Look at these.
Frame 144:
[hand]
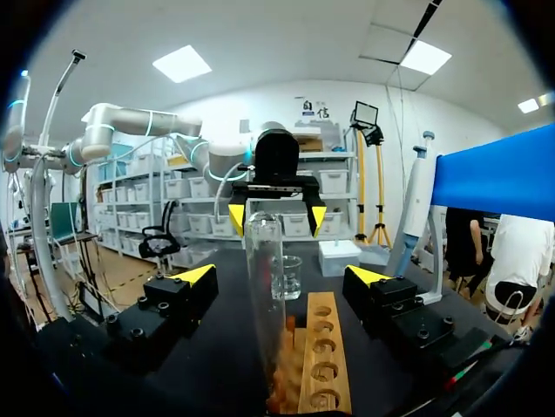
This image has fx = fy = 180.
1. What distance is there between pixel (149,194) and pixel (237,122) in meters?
1.59
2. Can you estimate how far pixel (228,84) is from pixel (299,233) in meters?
2.32
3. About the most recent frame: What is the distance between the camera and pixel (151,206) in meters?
2.07
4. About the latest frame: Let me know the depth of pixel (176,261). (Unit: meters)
2.11
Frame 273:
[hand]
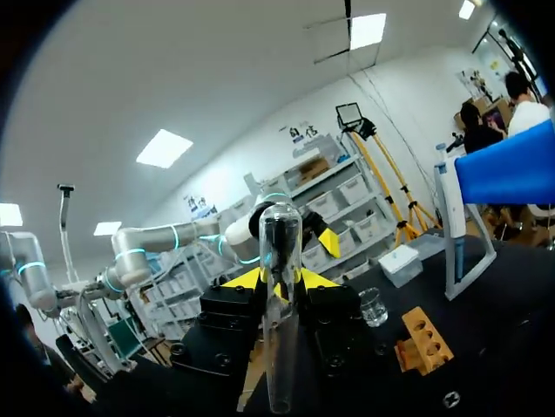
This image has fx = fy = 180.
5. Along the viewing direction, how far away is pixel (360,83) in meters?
2.11
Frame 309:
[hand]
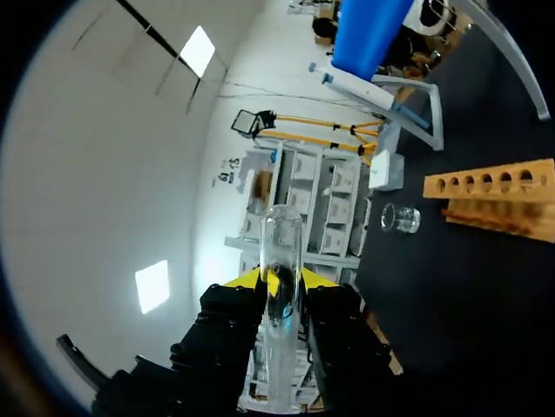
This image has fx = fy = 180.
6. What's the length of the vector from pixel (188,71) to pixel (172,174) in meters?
1.35
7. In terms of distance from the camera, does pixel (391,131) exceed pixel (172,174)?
nope
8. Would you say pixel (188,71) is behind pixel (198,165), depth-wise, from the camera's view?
nope
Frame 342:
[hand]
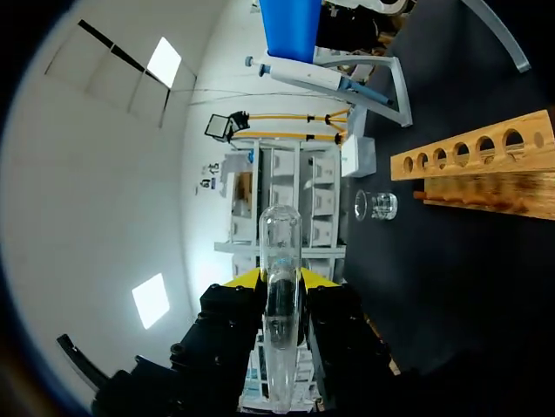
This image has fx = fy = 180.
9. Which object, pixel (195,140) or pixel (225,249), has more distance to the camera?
pixel (195,140)
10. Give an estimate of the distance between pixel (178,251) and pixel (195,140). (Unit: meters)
1.68
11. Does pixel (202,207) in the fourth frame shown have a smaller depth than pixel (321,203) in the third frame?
nope
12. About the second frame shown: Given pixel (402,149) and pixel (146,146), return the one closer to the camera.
pixel (146,146)
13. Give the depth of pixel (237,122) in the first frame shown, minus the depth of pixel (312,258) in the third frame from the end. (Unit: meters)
0.54
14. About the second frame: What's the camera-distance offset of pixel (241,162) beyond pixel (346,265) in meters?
0.66
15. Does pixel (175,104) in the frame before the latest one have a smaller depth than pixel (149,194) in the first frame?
yep
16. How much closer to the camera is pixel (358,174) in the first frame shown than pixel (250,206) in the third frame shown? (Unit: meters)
0.47
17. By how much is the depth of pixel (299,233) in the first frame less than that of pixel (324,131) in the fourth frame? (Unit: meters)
0.35
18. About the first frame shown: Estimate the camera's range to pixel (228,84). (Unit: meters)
2.21
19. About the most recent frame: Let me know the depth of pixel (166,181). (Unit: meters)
2.15
